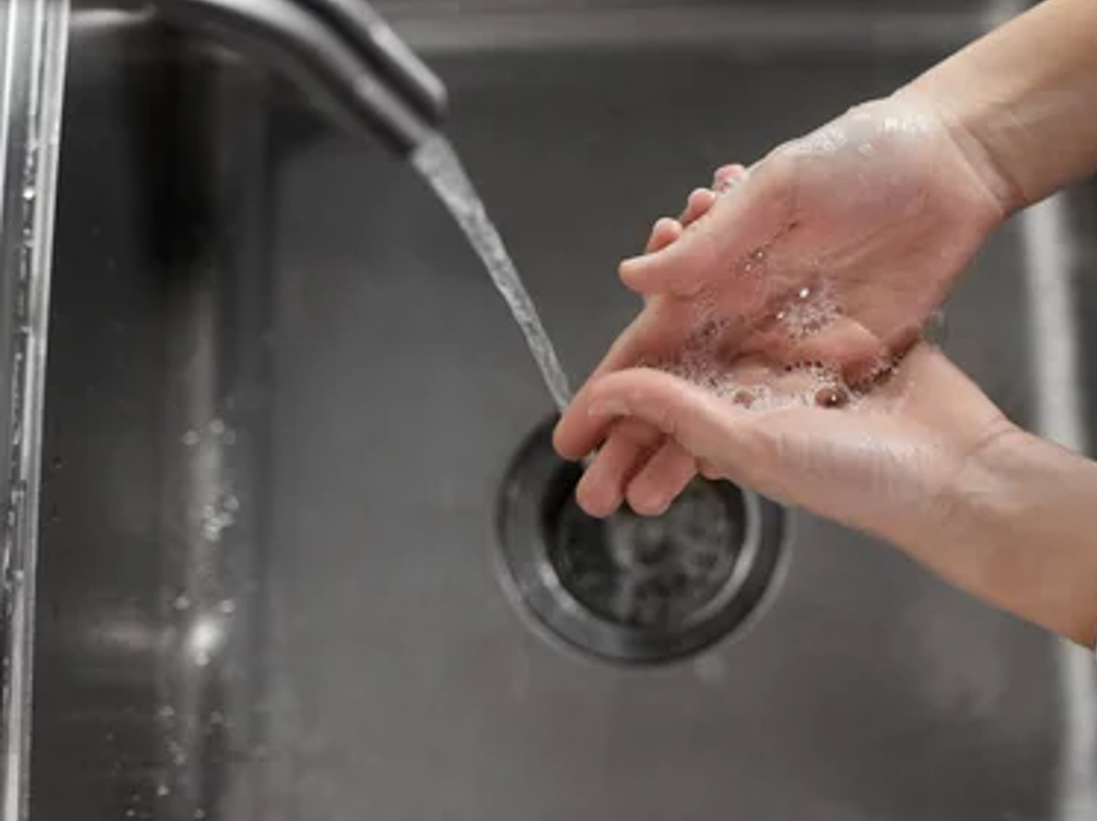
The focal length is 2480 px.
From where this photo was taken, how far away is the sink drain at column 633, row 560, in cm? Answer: About 114.5 cm from the camera.
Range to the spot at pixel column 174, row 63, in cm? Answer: About 113.1 cm.
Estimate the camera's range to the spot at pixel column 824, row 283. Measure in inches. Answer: Somewhere near 40.4 in.
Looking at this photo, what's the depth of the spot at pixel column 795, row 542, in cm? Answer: 113.3 cm.
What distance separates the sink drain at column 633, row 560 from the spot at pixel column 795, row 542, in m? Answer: I get 0.077 m.
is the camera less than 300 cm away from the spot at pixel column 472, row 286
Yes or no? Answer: Yes
